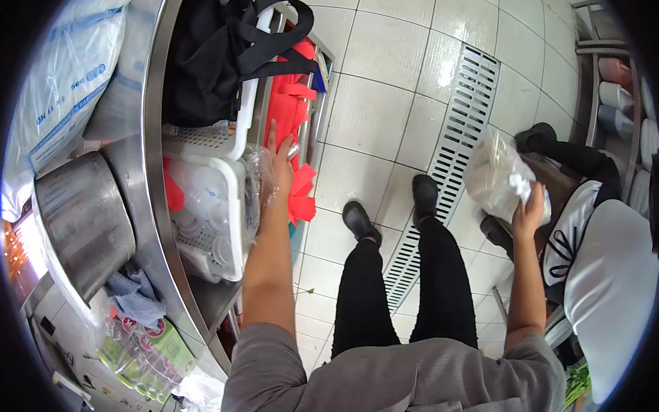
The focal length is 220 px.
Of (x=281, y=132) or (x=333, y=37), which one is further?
(x=333, y=37)

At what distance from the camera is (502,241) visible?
2.407 feet

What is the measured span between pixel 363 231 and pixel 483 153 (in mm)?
643

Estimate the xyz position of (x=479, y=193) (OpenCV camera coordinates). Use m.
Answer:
(0.342, -0.027, 0.411)

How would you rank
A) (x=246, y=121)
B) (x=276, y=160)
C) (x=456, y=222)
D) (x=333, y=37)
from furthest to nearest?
(x=456, y=222), (x=333, y=37), (x=276, y=160), (x=246, y=121)

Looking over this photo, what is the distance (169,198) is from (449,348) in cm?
49.3

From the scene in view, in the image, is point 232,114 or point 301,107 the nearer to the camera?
point 232,114

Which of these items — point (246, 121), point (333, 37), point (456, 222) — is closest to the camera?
point (246, 121)

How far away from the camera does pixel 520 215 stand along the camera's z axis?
30.5 centimetres

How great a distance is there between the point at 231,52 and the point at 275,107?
0.282 meters

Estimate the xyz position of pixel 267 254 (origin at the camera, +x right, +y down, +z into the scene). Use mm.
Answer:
(-108, 85, 363)

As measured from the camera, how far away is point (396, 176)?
891 mm

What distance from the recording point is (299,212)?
0.592 meters

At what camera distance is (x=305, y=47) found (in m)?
0.387

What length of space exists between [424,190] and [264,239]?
71.4 cm

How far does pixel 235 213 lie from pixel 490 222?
37.27 inches

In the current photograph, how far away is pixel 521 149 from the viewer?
24.50 inches

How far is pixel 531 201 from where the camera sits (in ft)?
0.934

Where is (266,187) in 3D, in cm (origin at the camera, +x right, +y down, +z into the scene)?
(-12.7, -3.8, 42.5)

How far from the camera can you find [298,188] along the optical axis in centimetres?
55.7

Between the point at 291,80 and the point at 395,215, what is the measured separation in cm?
73.4

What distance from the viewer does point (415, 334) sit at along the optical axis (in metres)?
0.478

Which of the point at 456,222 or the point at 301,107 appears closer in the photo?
the point at 301,107
